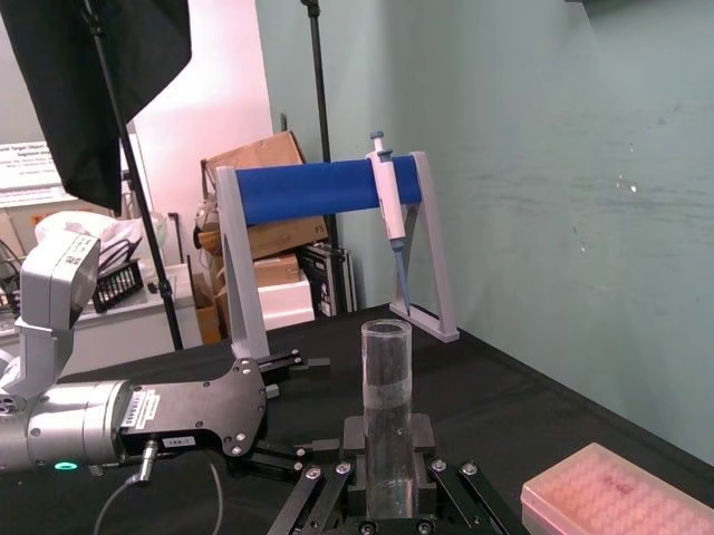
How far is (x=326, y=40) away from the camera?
162.6 cm

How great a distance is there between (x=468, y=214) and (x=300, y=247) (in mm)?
973

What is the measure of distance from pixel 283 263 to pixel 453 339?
119.9 cm

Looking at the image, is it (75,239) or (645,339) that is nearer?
(75,239)

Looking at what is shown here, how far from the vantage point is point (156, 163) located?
242.5 centimetres

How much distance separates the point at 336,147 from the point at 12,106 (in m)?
1.73

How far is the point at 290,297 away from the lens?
5.664ft

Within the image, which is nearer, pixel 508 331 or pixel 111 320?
pixel 508 331

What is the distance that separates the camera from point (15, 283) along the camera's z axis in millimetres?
1185

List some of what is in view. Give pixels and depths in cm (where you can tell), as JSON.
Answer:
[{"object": "pipette stand", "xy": [325, 184], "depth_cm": 57.8}, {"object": "test tube", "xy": [387, 414]}]

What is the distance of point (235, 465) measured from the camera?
0.952ft

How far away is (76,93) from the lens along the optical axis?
0.93 metres

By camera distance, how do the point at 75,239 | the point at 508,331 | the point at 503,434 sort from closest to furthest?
1. the point at 75,239
2. the point at 503,434
3. the point at 508,331

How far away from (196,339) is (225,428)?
3.285 ft

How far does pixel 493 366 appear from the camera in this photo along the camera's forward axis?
0.57 metres

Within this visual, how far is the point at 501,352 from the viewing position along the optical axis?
60.8 cm

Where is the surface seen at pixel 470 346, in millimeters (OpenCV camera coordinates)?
(157, 103, 633)

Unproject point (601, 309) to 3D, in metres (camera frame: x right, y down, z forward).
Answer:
(0.427, 0.062, 0.775)
